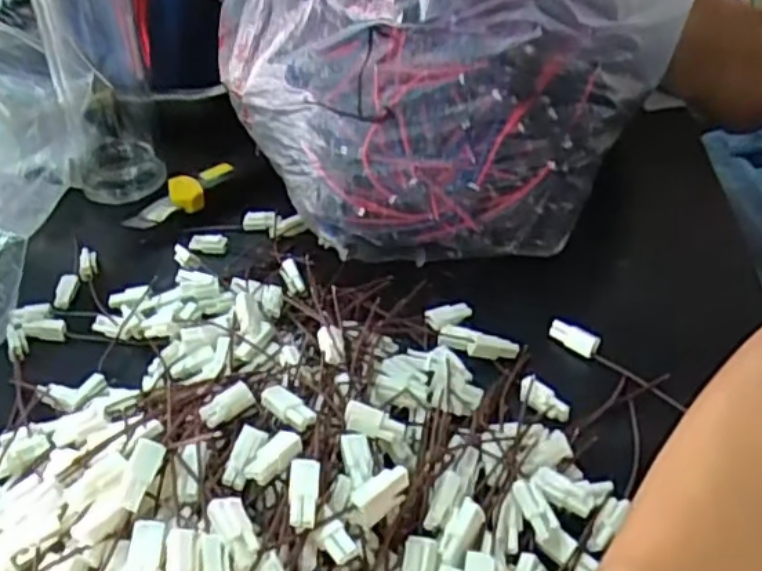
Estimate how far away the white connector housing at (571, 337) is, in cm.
40.8
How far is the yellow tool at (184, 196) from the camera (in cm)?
54.4
